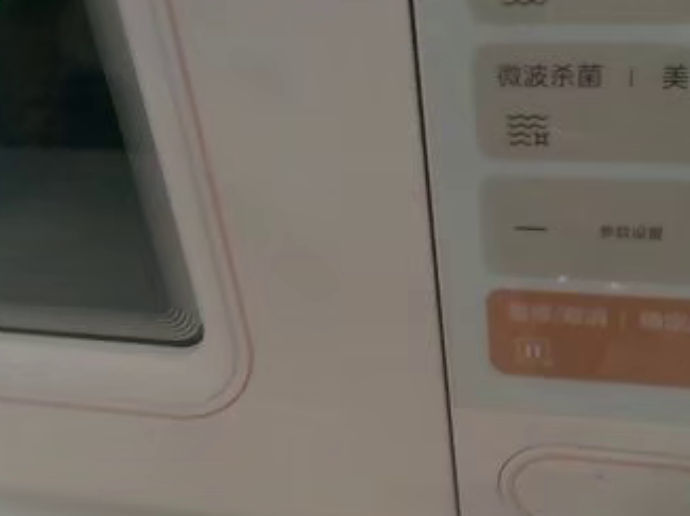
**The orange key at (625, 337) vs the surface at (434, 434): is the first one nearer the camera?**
yes

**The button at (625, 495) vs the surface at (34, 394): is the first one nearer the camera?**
yes

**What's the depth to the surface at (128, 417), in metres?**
0.243 metres

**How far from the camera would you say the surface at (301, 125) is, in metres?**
0.176 metres

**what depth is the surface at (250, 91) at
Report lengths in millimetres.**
177 millimetres

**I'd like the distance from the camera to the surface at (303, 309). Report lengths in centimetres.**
20.1 centimetres

